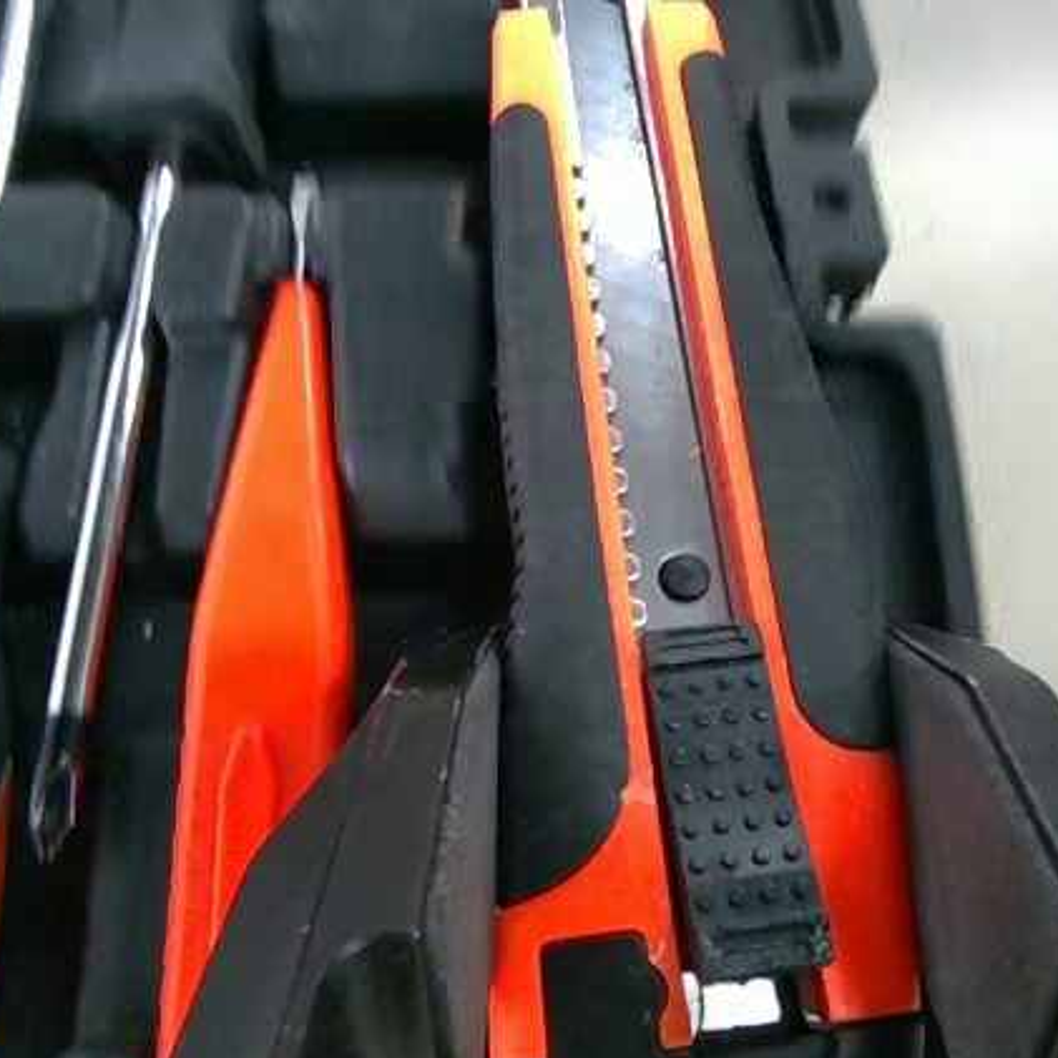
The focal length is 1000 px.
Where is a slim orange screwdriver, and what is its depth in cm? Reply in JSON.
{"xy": [270, 639], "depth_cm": 10.4}
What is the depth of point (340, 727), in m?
0.10
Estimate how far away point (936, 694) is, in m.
0.09
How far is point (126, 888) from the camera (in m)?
0.10
